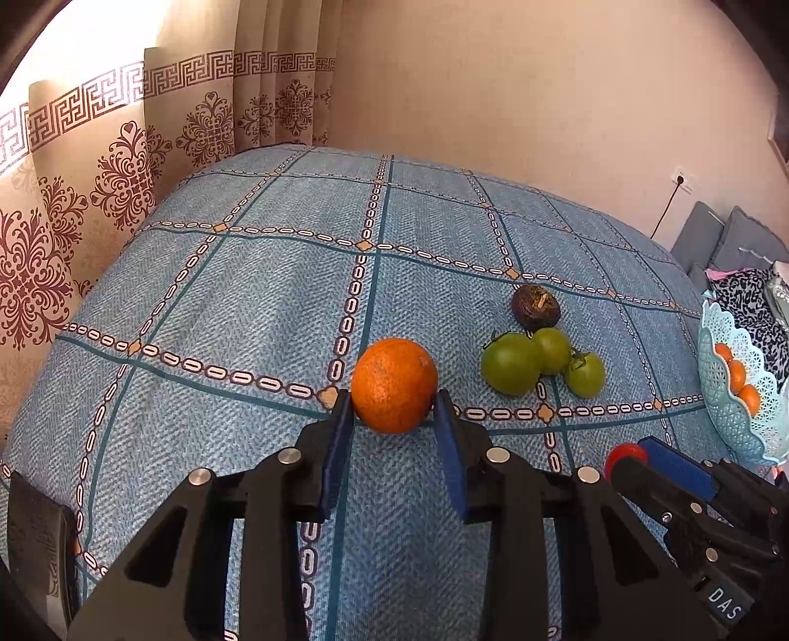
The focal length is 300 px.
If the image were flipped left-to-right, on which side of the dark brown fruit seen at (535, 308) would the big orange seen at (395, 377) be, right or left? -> Right.
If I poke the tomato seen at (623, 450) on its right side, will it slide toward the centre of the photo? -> Yes.
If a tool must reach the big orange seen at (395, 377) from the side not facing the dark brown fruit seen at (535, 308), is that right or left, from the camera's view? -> Left.
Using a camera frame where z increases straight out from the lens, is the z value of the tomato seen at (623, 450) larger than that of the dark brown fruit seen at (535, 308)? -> No.
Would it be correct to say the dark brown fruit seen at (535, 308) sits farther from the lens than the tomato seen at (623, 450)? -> Yes.
